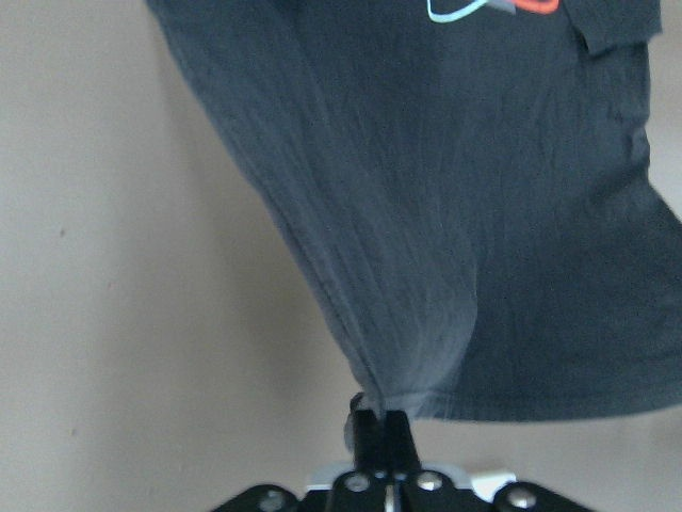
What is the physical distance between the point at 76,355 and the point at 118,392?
37 mm

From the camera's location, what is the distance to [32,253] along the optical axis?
322mm

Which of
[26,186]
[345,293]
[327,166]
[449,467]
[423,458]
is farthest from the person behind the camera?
[423,458]

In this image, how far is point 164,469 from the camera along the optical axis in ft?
1.120

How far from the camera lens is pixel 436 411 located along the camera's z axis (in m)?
0.294

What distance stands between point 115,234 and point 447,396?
245 mm

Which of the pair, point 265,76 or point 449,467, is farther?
point 265,76

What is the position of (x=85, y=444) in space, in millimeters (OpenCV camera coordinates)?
(-168, 122, 325)

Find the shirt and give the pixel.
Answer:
[469, 212]

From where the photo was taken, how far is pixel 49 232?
32.6 centimetres

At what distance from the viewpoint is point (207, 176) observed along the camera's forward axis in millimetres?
365

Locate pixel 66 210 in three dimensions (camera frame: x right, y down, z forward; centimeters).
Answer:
(-18.4, -3.2, 33.1)

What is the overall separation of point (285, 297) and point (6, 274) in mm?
184

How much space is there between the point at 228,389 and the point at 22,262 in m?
0.162

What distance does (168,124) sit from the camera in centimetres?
35.7

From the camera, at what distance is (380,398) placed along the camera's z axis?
0.551 ft

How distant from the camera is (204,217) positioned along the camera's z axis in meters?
0.364

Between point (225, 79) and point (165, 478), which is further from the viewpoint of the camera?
point (165, 478)
